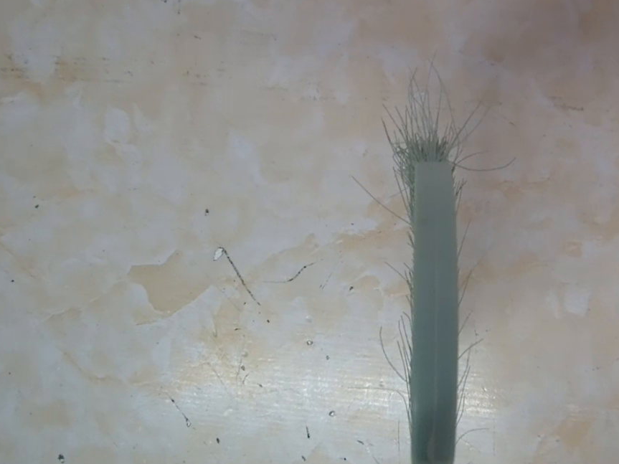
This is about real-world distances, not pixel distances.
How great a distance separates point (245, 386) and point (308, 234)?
0.282 feet

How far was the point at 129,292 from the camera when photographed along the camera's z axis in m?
0.29

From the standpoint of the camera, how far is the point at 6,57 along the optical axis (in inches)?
11.30

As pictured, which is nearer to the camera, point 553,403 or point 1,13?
point 553,403

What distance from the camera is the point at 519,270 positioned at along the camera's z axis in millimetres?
234

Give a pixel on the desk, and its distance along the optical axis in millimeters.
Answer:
(62,187), 290 millimeters

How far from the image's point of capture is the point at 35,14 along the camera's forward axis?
0.917 ft

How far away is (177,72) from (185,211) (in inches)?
2.60

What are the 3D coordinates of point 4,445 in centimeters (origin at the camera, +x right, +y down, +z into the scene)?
(-16.1, 11.1, 32.2)

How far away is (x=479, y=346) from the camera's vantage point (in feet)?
0.80

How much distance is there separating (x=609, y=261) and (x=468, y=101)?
107 mm

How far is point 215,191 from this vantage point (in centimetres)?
26.9

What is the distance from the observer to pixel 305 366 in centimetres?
27.0

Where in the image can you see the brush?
(433, 297)

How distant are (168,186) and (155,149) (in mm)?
18

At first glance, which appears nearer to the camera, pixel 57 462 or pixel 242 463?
pixel 242 463

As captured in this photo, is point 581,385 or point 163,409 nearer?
point 581,385

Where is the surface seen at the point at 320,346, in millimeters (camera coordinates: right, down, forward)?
(9, 57, 267)

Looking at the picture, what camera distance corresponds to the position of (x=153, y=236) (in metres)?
0.28
